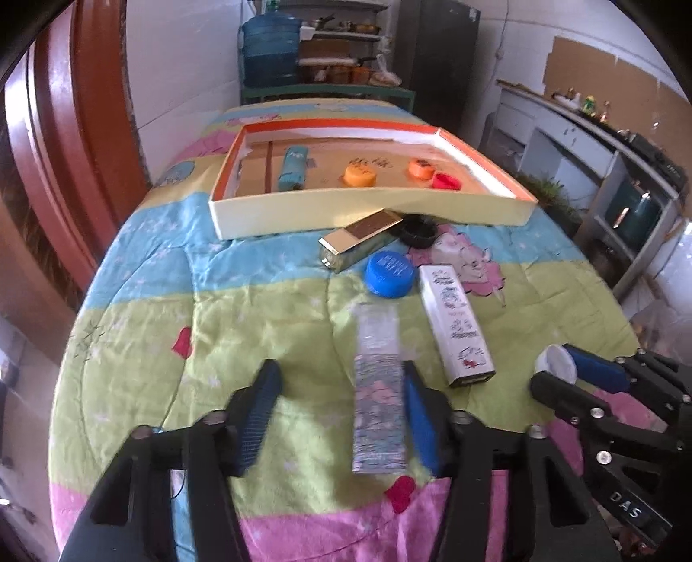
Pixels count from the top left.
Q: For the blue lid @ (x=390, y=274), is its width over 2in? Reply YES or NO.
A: NO
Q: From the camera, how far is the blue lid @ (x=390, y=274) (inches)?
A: 6.0in
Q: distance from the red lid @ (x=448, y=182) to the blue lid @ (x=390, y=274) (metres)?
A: 0.158m
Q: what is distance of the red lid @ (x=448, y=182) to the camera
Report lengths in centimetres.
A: 24.0cm
